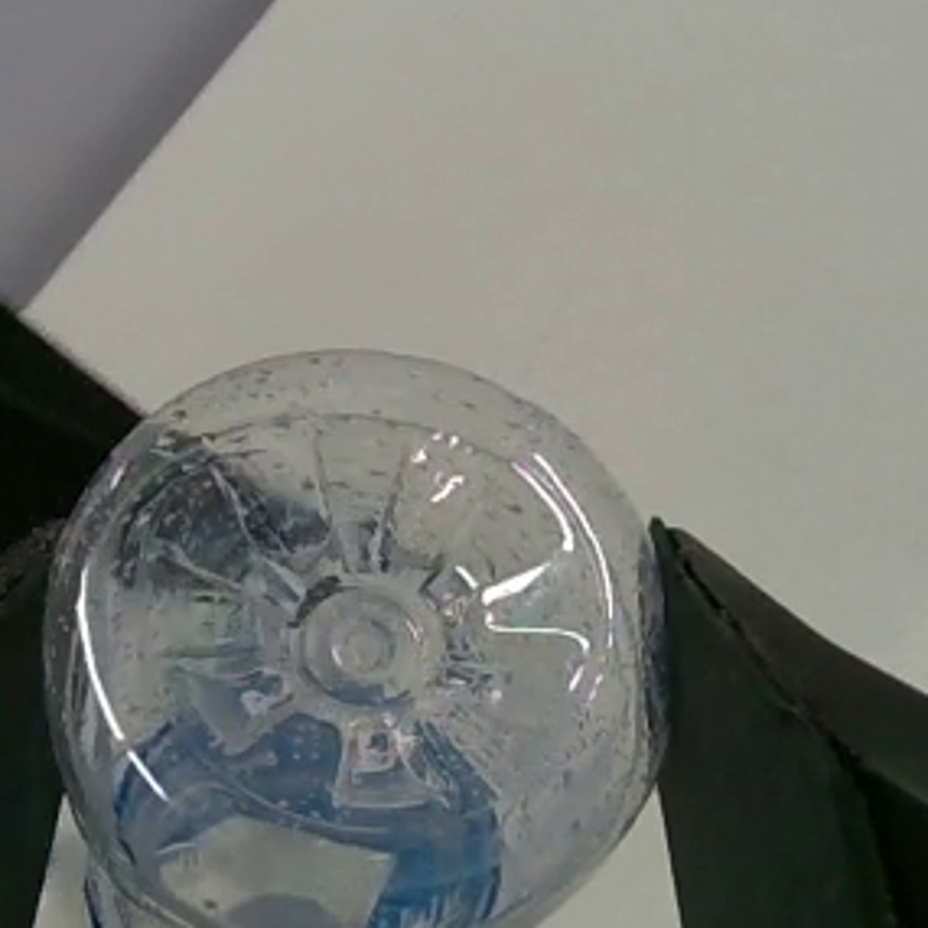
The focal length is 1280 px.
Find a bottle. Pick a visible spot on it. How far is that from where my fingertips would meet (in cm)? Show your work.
Where the fingertips would meet: at (370, 559), depth ~ 14.9 cm
Bottle: at (353, 607), depth ~ 13.1 cm
Ahead = object depth - fingertip depth = 13.1 - 14.9 = -1.8 cm
Right of the fingertips ~ -0.1 cm
Down from the fingertips ~ 0.3 cm
Total distance = sqrt(ahead**2 + right**2 + down**2) = sqrt((-1.8)**2 + (-0.1)**2 + 0.3**2) = 1.8 cm
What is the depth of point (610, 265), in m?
0.568
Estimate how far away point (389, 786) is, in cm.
12.3
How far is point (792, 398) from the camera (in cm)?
48.4
